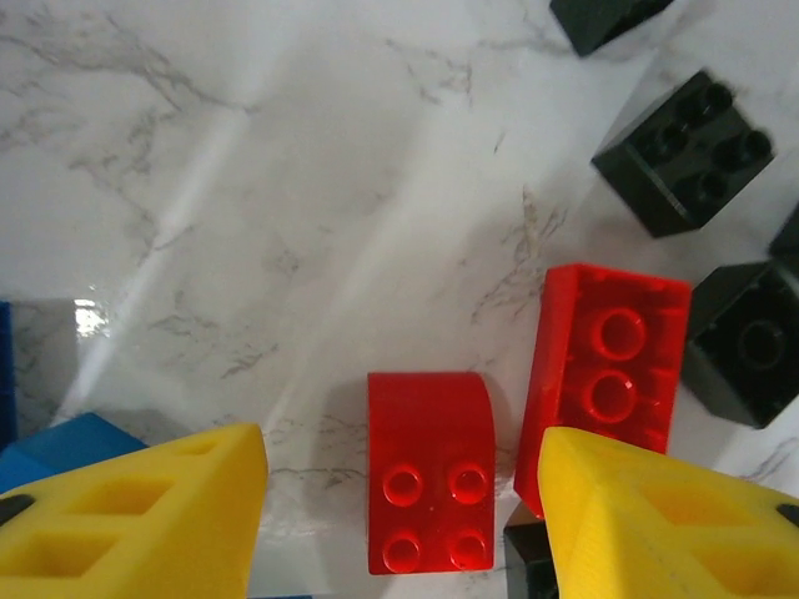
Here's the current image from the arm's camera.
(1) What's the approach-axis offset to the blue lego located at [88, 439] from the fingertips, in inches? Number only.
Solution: 0.6
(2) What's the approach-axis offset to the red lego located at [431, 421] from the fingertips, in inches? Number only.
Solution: 0.9
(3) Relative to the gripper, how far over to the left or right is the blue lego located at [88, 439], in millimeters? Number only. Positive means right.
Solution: -76
